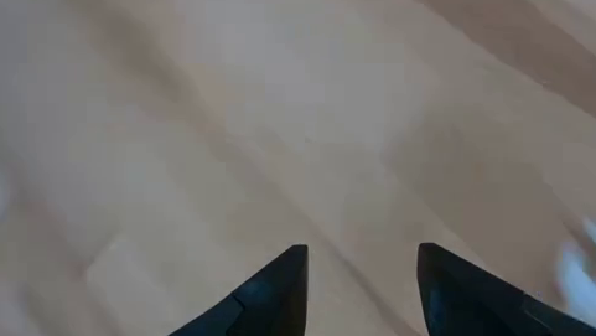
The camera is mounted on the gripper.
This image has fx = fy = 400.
The depth of the point at column 421, row 331 is 18 cm.
Between the point at column 144, row 192 and the point at column 436, row 232, the one closer to the camera is the point at column 436, row 232.
When the point at column 149, row 304 and the point at column 364, row 125 are compared by camera distance, the farther is the point at column 149, row 304.
